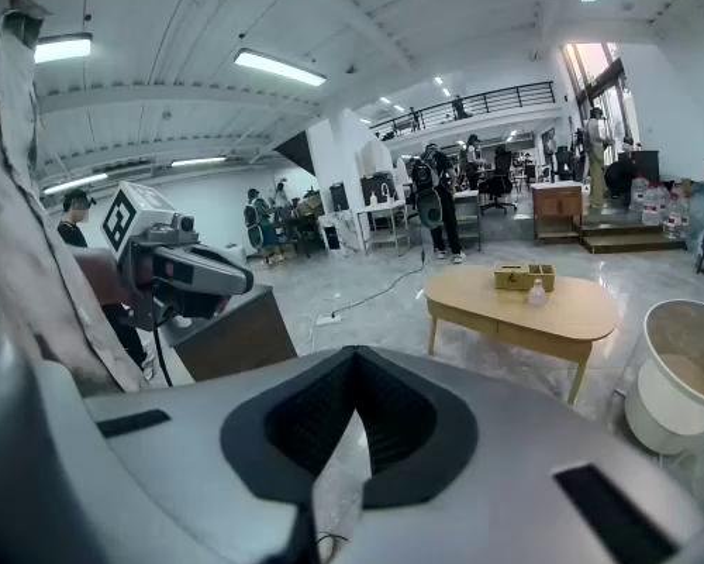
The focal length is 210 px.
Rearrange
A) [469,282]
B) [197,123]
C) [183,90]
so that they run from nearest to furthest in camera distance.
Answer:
[469,282] → [183,90] → [197,123]

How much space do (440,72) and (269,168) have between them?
18.208 ft

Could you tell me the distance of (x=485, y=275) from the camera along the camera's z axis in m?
1.19

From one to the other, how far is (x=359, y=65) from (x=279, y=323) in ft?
11.60

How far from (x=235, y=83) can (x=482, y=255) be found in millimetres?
4115

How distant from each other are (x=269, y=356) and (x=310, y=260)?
3390 millimetres

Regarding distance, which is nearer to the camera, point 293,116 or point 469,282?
point 469,282

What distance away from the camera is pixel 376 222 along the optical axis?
4034mm

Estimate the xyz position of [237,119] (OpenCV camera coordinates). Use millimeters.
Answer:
(-2165, -2917, 2946)

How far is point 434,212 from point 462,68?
2.29 meters

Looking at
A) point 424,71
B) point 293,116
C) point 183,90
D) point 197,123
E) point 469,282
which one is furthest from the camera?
point 293,116

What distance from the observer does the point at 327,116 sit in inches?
129.68

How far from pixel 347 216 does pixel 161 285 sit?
3.75 metres

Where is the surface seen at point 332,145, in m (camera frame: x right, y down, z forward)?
(-0.418, -2.866, 3.932)

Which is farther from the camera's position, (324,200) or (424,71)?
(324,200)

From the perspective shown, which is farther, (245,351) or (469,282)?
(469,282)

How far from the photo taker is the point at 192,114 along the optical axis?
2270 millimetres

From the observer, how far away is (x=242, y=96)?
2175mm

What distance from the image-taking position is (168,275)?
189 mm

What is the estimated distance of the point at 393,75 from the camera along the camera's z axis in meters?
2.36

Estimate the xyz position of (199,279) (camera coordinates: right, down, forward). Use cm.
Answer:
(-15.7, 0.2, 19.4)

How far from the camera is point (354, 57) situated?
1927 millimetres

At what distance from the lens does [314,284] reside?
303.1 centimetres
